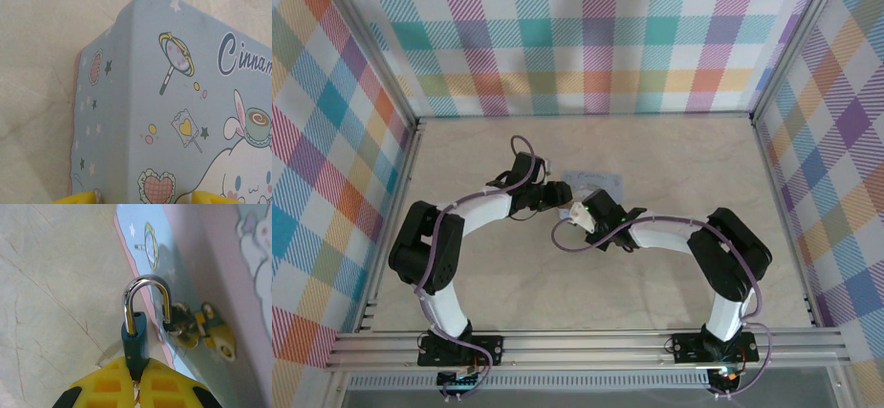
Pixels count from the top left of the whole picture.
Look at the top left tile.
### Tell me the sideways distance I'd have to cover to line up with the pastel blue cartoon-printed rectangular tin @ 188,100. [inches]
Right 0.8 in.

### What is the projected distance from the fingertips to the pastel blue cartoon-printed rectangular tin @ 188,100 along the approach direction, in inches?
0.7 in.

